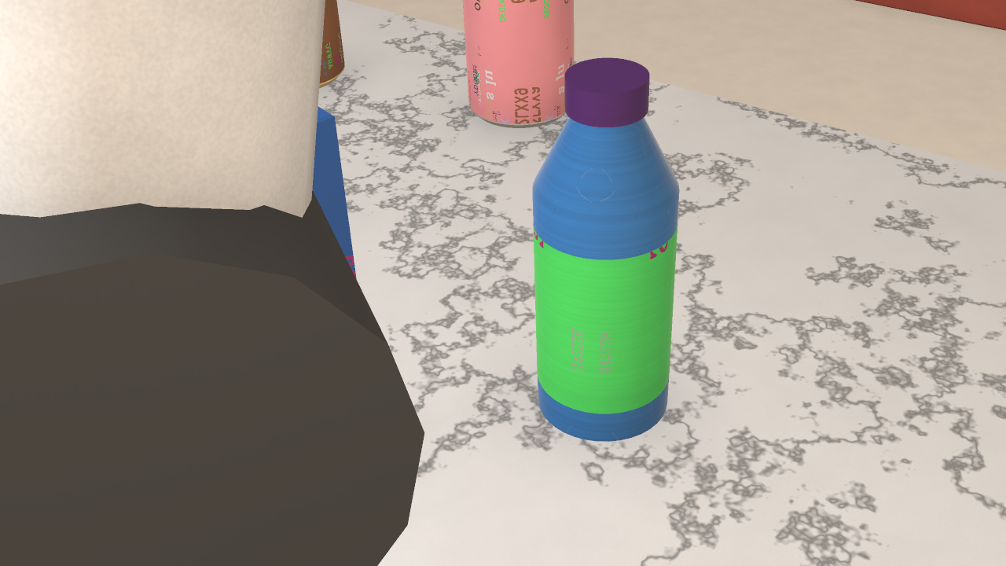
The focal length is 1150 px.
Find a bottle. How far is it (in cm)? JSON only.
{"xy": [604, 259], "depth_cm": 41.8}
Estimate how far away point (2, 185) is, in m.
0.175
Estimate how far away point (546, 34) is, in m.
0.667
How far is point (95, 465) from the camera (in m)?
0.183
